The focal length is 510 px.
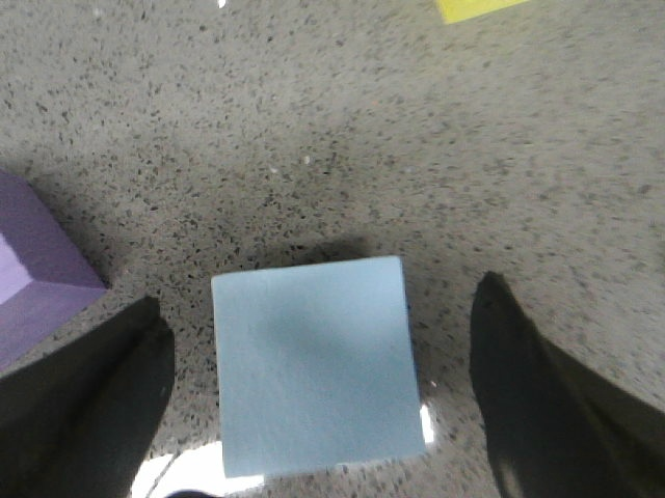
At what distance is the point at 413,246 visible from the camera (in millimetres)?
222

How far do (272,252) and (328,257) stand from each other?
2.4 centimetres

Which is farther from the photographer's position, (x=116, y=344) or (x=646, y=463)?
(x=116, y=344)

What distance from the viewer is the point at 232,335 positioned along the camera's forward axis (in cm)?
15.3

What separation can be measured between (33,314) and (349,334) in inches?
4.26

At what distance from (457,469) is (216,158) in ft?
0.537

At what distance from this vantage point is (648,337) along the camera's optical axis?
21.9cm

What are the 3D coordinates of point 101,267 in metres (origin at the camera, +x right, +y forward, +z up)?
(-0.095, 0.211, -0.017)

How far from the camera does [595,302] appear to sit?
221 millimetres

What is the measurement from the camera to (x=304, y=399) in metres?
0.150

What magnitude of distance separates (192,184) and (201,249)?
0.029m

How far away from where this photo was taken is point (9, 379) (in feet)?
0.237

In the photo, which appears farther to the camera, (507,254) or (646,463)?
(507,254)

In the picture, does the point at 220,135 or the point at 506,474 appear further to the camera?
the point at 220,135

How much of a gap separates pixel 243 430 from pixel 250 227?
93mm

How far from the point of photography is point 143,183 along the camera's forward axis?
0.220 meters

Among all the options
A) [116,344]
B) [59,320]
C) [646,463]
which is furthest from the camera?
[59,320]

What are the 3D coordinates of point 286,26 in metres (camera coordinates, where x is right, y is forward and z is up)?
(-0.022, 0.240, 0.094)

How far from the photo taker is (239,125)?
0.229 metres

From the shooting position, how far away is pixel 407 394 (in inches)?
5.97

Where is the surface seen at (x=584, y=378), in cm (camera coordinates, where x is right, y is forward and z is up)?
(4.0, 8.1, -2.4)

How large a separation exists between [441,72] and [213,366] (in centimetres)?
16.6

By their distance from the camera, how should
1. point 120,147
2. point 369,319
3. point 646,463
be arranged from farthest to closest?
point 120,147 → point 369,319 → point 646,463
